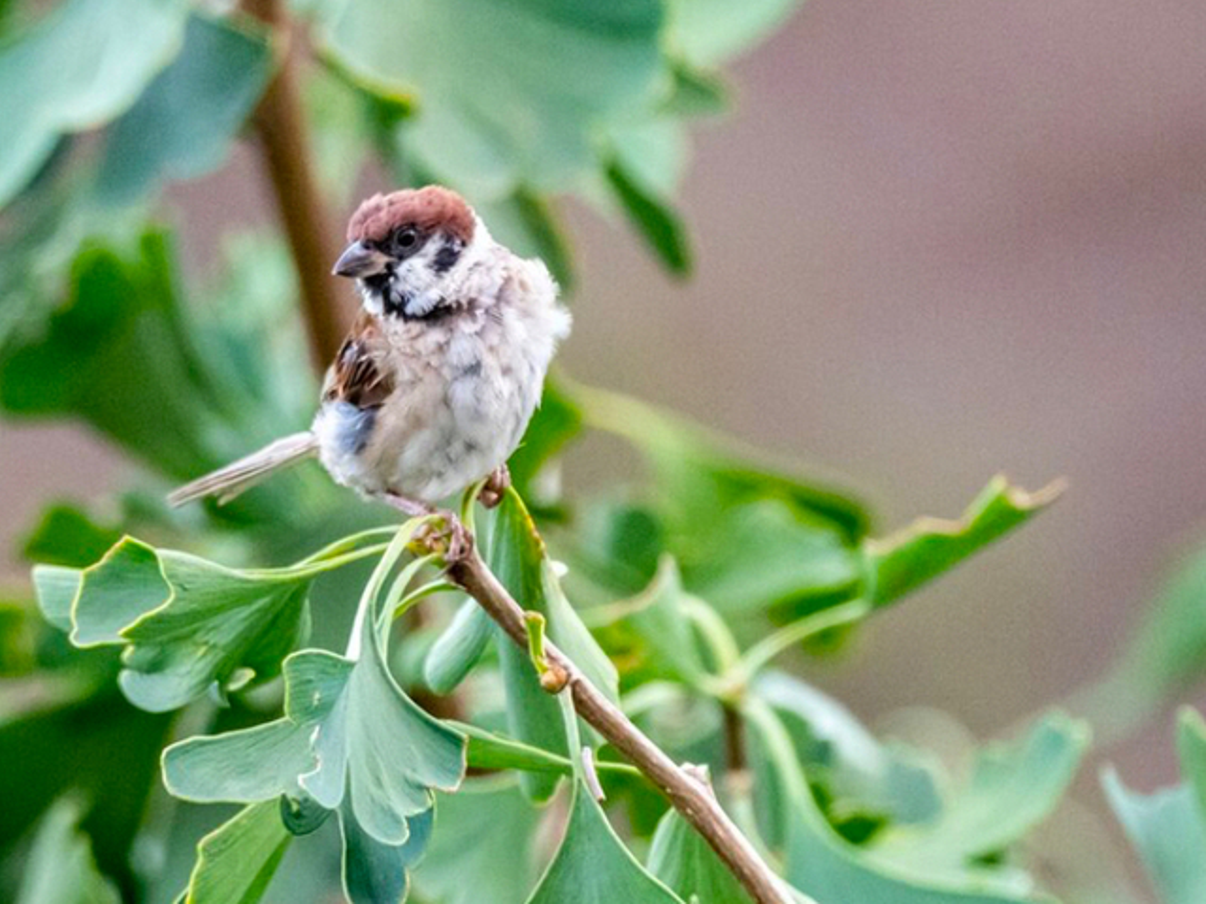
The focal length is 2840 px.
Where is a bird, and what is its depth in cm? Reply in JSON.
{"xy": [421, 362], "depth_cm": 49.1}
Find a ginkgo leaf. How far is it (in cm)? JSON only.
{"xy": [44, 61], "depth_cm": 57.1}
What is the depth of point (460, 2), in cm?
55.8
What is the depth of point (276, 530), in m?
0.573
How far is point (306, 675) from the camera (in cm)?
39.5
